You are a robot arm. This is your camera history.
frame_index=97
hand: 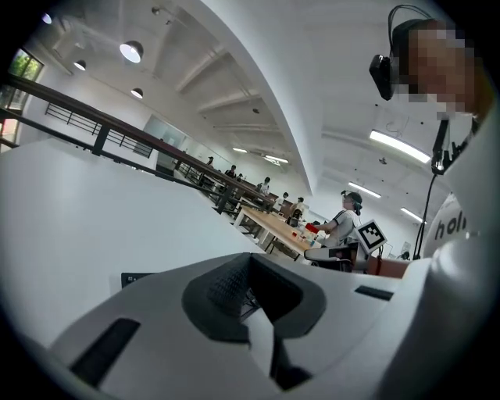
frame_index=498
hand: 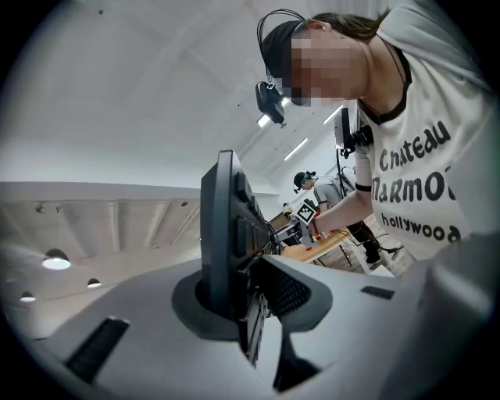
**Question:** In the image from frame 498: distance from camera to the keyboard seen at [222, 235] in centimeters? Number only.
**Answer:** 5.7

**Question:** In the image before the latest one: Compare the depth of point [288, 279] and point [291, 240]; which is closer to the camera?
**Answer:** point [288, 279]

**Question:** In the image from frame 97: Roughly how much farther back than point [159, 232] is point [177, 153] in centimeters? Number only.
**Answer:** 50.7

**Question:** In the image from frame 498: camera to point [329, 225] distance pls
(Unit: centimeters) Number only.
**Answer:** 38.5

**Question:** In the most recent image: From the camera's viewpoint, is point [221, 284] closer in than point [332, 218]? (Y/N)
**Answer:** Y

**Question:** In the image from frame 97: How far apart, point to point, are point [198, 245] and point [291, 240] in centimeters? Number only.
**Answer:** 88.6

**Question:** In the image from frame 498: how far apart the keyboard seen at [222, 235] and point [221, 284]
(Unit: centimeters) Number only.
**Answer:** 2.8

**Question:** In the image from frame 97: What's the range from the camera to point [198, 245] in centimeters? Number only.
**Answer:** 34.7

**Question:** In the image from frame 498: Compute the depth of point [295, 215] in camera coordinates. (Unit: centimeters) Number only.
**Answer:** 41.3

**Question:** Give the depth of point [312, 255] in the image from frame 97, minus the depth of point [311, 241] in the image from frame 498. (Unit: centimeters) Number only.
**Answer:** -14.8

